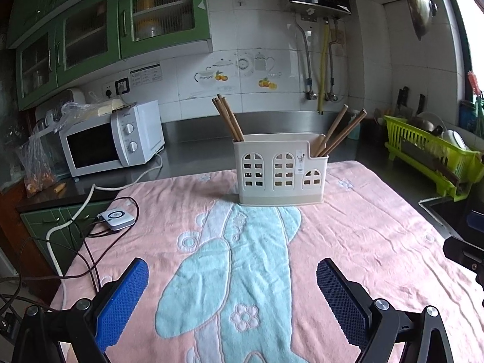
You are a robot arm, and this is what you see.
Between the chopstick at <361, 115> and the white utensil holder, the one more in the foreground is the chopstick.
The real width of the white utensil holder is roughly 188 mm.
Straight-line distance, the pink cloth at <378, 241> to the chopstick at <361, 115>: 235 mm.
